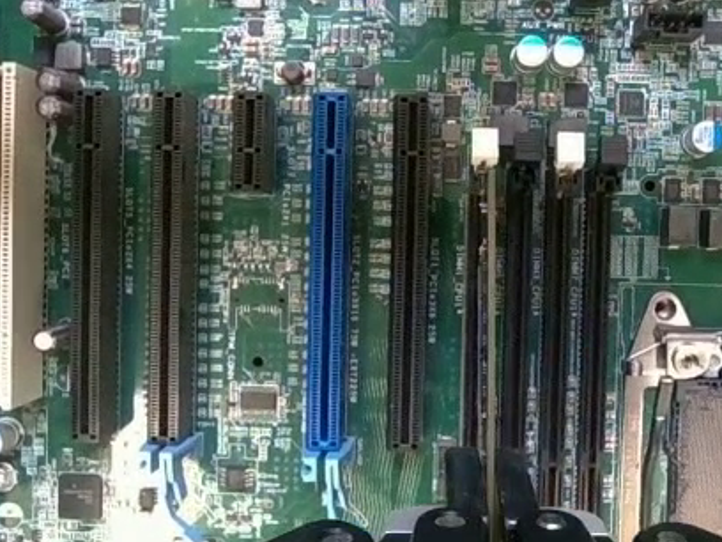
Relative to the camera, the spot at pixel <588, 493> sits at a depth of 18.0 cm.
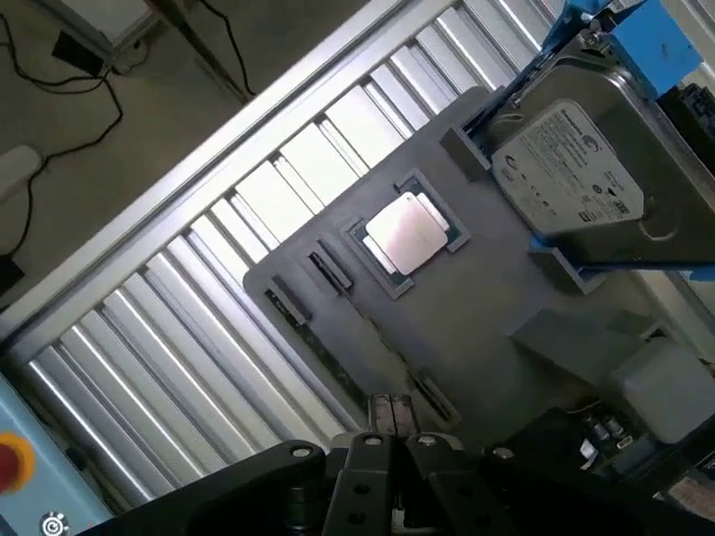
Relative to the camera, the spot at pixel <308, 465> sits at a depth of 9.6 cm.
